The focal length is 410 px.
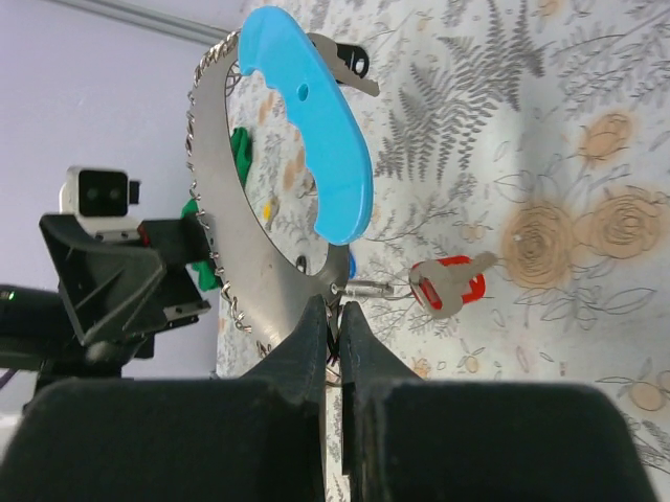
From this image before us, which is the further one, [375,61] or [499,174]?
[375,61]

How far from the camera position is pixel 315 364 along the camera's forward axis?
86mm

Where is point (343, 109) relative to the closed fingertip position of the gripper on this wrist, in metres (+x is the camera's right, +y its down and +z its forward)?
(0.002, -0.067, -0.015)

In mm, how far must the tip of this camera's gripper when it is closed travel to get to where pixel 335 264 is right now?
16

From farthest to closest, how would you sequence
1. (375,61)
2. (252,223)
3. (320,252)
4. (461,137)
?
(320,252) > (375,61) > (461,137) > (252,223)

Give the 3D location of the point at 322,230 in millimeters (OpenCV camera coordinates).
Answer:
(-6, -9, 151)

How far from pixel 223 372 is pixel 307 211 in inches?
18.18

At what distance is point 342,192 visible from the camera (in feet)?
0.458

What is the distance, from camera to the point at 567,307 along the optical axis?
185mm

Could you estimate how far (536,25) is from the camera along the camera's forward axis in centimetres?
20.7

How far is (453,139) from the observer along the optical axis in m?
0.257

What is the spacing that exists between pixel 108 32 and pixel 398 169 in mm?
791

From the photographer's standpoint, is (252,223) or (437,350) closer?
(252,223)

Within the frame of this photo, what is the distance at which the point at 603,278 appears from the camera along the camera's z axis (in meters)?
0.172

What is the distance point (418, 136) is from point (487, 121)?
63mm

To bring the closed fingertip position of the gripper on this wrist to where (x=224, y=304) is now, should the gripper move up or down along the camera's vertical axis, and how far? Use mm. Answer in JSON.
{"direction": "down", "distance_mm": 78}

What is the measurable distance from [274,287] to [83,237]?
6.66 inches

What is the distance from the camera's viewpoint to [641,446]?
0.156 m

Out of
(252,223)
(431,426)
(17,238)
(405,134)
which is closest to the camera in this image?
(431,426)

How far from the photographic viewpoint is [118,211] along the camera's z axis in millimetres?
354

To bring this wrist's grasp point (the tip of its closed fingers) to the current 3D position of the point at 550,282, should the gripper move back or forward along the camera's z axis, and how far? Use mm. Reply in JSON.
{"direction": "forward", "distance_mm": 44}

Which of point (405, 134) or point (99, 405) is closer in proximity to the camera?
point (99, 405)

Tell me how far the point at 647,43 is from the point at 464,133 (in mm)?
100

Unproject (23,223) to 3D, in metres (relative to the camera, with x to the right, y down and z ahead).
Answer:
(-0.568, -0.059, 0.730)

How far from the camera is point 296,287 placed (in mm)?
175

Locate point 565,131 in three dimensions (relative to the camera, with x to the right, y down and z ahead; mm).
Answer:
(106, -58, 190)

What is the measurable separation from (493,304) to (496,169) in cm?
7.4
